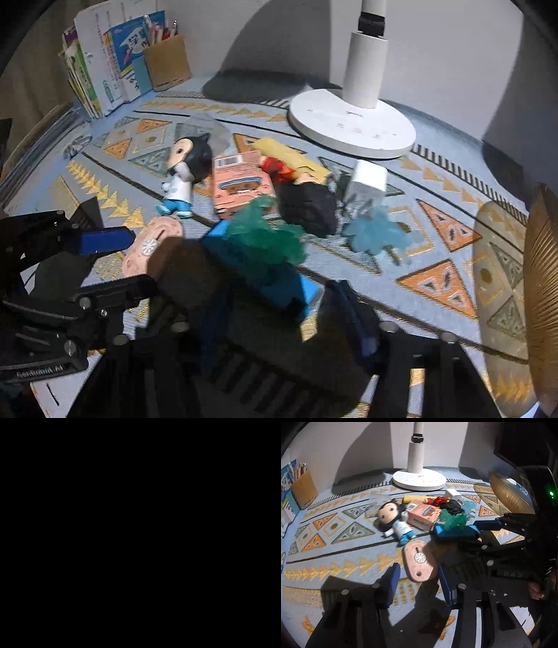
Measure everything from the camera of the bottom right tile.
**Question:** Of the white cube at (452, 494) and the blue block at (456, 531), which lies nearer to the camera? Reply in plain English.
**Answer:** For the white cube at (452, 494) versus the blue block at (456, 531), closer to the camera is the blue block.

**Question:** Let me check the distance from the point at (401, 490) to the blue block at (456, 531). Answer in mm. Reply in plain English.
**Answer:** The distance of the point at (401, 490) from the blue block at (456, 531) is about 171 millimeters.

**Question:** Give me the depth of the pink box at (424, 515). Answer in mm. Reply in plain English.
**Answer:** In this image, the depth of the pink box at (424, 515) is roughly 161 millimeters.

**Question:** I'm wondering how far the pink oval tag at (419, 561) is from the white cube at (452, 494). Answer in mm. Reply in plain English.
**Answer:** Straight-line distance, the white cube at (452, 494) to the pink oval tag at (419, 561): 157 millimeters.

**Question:** Find which of the point at (401, 490) and the pink oval tag at (419, 561) lies farther from the camera. Reply in plain English.
**Answer:** Comparing the point at (401, 490) with the pink oval tag at (419, 561), the object at greater depth is the point at (401, 490).

**Question:** Does the gap between the lens and the point at (397, 625) exceed 30 millimeters?
**Answer:** yes

**Question:** How far from the camera would you say the point at (398, 613) is, in mm? Reply in plain English.
**Answer:** Measured from the camera, the point at (398, 613) is 96 millimeters away.

